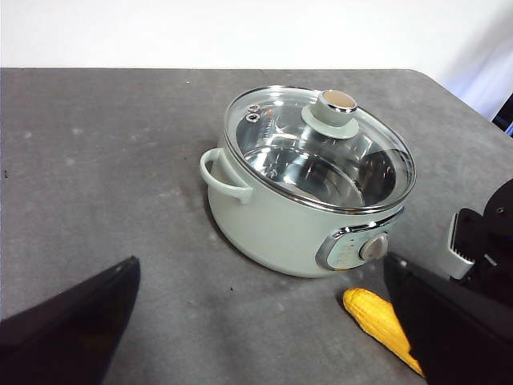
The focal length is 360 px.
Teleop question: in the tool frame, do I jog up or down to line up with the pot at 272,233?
down
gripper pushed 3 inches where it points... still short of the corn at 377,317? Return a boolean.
true
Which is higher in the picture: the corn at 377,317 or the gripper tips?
the gripper tips
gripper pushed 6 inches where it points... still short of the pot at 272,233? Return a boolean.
true
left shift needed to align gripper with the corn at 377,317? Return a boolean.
false
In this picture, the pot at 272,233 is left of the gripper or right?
right
